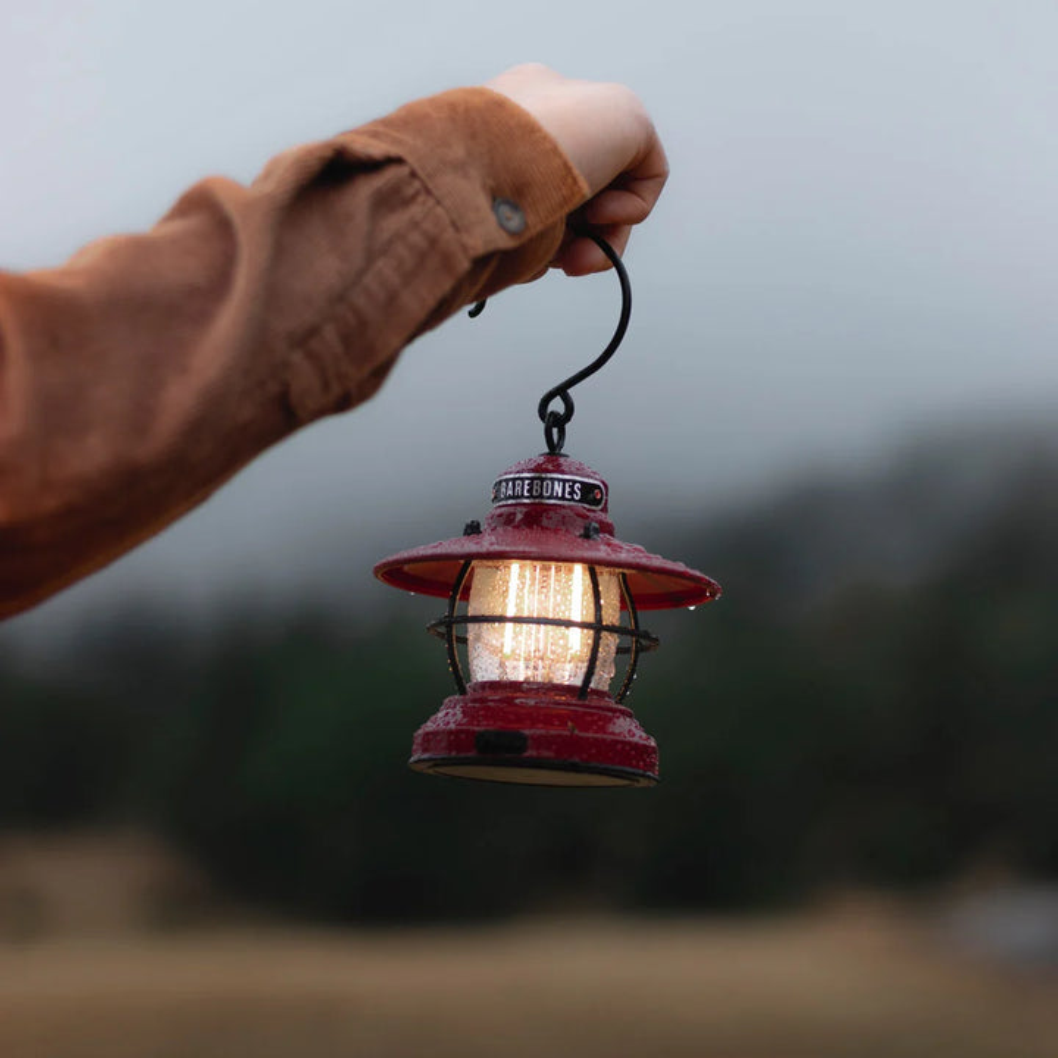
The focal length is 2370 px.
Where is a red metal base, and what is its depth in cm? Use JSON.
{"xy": [535, 738], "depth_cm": 75.8}
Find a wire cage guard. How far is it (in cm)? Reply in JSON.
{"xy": [591, 626], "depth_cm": 79.1}
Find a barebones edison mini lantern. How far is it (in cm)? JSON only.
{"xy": [542, 619], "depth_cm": 78.6}
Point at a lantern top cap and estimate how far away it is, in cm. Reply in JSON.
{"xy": [548, 538], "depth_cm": 78.4}
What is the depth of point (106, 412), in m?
0.49
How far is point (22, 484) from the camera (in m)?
0.48
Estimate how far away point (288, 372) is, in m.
0.50
